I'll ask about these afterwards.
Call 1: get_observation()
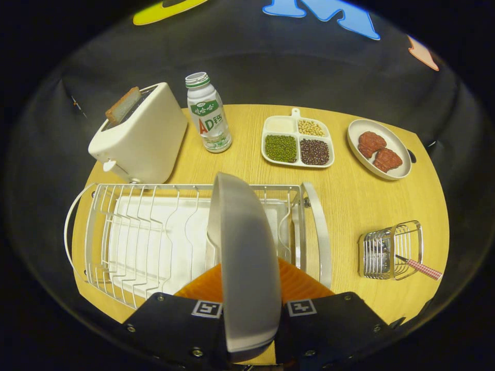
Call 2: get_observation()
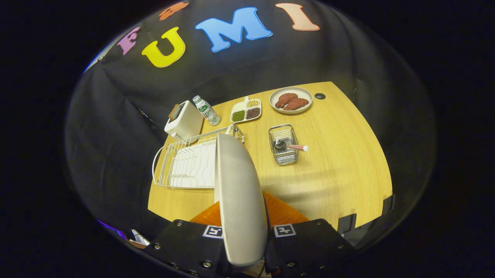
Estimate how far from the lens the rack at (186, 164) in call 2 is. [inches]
~21.1 inches
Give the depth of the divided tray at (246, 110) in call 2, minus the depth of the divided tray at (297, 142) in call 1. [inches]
10.5 inches
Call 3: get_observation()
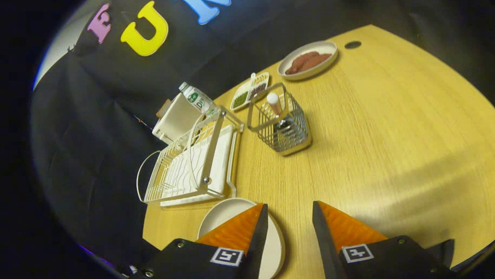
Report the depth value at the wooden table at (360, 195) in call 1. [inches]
~11.4 inches
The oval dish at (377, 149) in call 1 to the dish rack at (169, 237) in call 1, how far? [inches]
~20.2 inches
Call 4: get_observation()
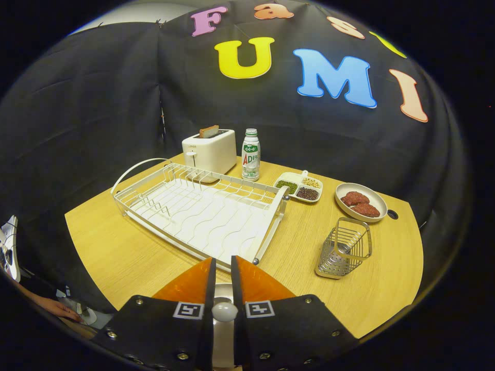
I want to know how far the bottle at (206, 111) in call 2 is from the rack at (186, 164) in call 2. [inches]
~12.0 inches
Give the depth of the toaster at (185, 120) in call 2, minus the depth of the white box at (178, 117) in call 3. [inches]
-4.0 inches
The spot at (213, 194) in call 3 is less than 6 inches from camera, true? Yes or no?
no
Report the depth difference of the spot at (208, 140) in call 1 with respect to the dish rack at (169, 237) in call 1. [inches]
~2.1 inches
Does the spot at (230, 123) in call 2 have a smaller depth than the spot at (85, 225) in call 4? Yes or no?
no
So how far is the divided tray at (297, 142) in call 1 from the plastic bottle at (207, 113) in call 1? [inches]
~7.7 inches
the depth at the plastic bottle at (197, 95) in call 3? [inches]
~23.5 inches
